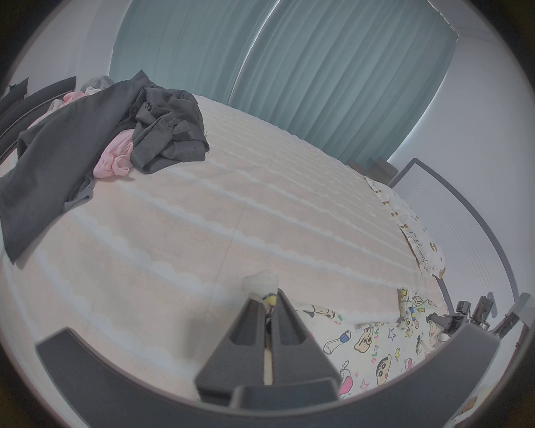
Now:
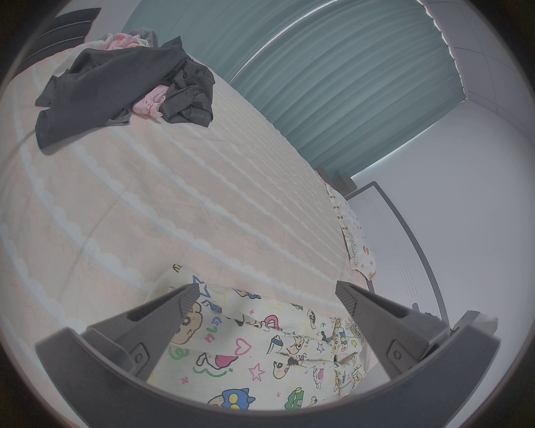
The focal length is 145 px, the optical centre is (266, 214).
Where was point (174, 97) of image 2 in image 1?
[144, 140]
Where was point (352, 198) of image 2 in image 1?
[397, 184]
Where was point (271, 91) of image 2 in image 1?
[272, 97]
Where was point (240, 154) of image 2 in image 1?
[256, 182]
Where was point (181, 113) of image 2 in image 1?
[161, 155]
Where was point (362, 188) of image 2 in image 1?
[404, 169]
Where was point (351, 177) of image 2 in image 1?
[388, 161]
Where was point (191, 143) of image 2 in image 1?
[180, 193]
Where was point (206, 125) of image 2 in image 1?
[201, 159]
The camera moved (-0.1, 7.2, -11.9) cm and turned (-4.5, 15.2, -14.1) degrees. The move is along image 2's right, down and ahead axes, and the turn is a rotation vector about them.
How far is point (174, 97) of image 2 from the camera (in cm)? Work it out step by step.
Same point in image 1: (144, 140)
Lens distortion: too large to triangulate
Depth ≈ 23.5 cm
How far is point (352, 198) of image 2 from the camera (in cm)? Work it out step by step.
Same point in image 1: (397, 184)
Lens distortion: too large to triangulate
Depth ≈ 140.2 cm
